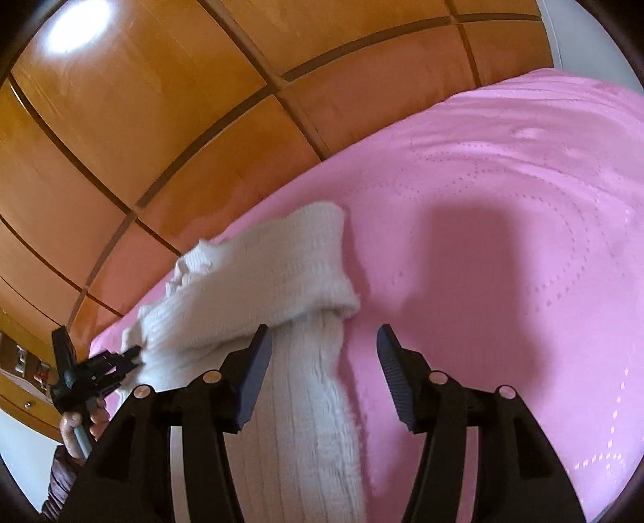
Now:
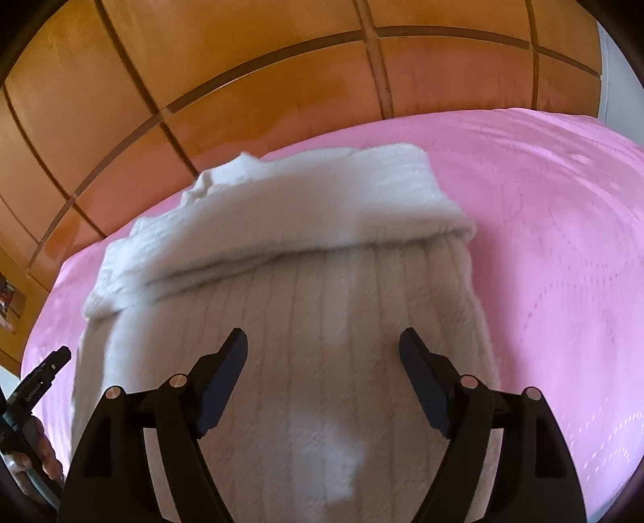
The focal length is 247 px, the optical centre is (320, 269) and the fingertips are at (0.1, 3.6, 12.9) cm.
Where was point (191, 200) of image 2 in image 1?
[174, 289]
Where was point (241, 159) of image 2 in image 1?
[200, 246]
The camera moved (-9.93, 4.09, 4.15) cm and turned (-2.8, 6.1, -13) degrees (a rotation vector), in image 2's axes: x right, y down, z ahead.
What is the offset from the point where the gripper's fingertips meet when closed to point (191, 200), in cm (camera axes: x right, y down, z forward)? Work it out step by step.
Match in image 1: (174, 289)
Lens distortion: too large to triangulate
Estimated depth ≈ 28.0 cm
Right of the camera ≈ -16.7 cm
Down from the camera ≈ -8.8 cm
From the fingertips = (right, down, depth) - fingertips = (-16.7, -8.8, 28.0) - (0.1, 3.6, 12.9) = (-16.8, -12.4, 15.1) cm
Between the fingers? no
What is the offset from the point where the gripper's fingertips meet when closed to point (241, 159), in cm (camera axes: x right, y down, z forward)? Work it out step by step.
Match in image 1: (200, 246)
Lens distortion: noticeable, but triangulation still works here
With the camera's turn undone = (200, 246) rotated by (2.8, -6.1, 13) degrees = (175, 201)
Disparity in x = 175 - 241 = -66 px
Pixels from centre = 175 - 320 = -145 px
Depth = (focal length × move right - pixels from centre × move ahead) / disparity = (247 × (-9.93) - (-145) × 4.15) / (-66) = (-2452.71 - (-601.75)) / (-66) = -1850.96 / (-66) = 28.0 cm
Right of the camera ≈ -10.0 cm
Down from the camera ≈ -14.0 cm
From the fingertips = (right, down, depth) - fingertips = (-10.0, -14.0, 28.0) - (0.1, 3.6, 12.9) = (-10.1, -17.6, 15.1) cm
Between the fingers? no
